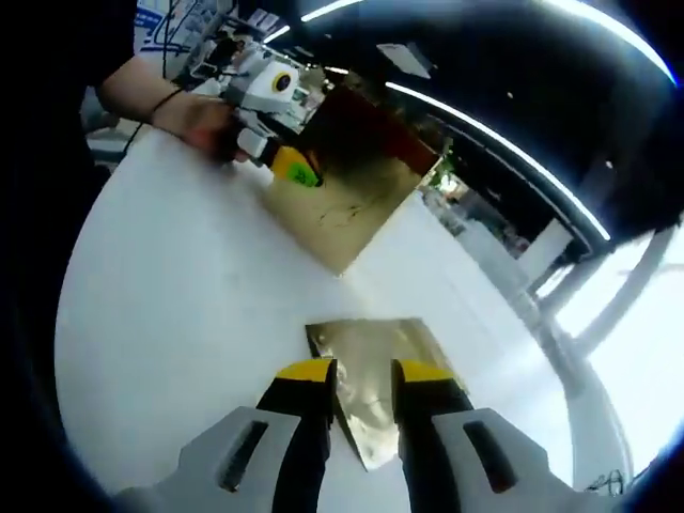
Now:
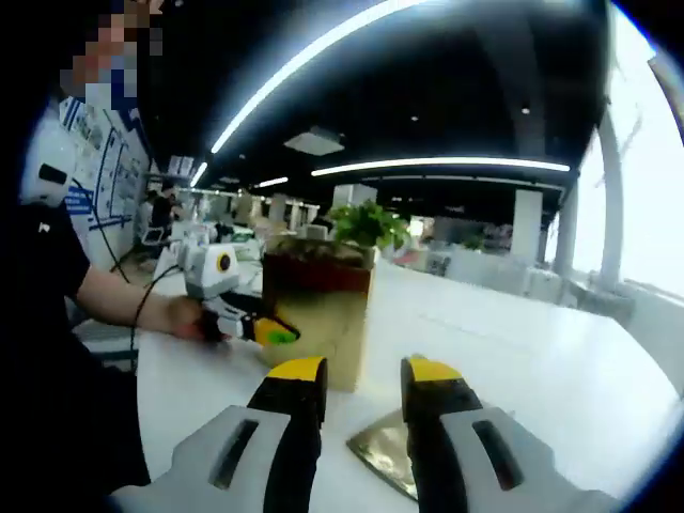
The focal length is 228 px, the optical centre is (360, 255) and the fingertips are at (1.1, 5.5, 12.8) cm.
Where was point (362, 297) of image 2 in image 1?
[413, 180]
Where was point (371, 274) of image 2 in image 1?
[436, 162]
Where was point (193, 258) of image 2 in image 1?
[252, 64]
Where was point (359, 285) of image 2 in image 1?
[419, 166]
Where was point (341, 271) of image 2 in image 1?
[411, 140]
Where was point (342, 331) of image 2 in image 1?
[369, 202]
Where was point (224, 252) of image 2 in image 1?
[288, 73]
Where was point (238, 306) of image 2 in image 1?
[272, 128]
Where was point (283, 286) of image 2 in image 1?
[339, 125]
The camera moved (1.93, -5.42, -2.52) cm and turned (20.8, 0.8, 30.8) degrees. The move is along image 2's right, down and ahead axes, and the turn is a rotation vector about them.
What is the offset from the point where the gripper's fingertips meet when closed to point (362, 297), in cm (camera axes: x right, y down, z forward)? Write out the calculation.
Match in image 1: (413, 180)
Lens distortion: too large to triangulate
Estimated depth ≈ 21.9 cm
Right of the camera = (x - centre x) · depth / focal length = (362 - 360) · 21.9 / 228 = 0.2 cm
Down from the camera = (y - centre y) · depth / focal length = (297 - 255) · 21.9 / 228 = 4.0 cm
From the fingertips = (right, down, depth) - fingertips = (0.2, 4.0, 21.9) - (1.1, 5.5, 12.8) = (-0.9, -1.5, 9.1) cm
Is that point where the fingertips would close? no
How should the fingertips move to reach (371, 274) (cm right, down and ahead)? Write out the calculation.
Match in image 1: (436, 162)
Lens distortion: too large to triangulate
Estimated depth ≈ 21.7 cm
Right of the camera = (x - centre x) · depth / focal length = (371 - 360) · 21.7 / 228 = 1.0 cm
Down from the camera = (y - centre y) · depth / focal length = (274 - 255) · 21.7 / 228 = 1.8 cm
From the fingertips = (right, down, depth) - fingertips = (1.0, 1.8, 21.7) - (1.1, 5.5, 12.8) = (-0.1, -3.7, 8.9) cm
Is that point where the fingertips would close? no
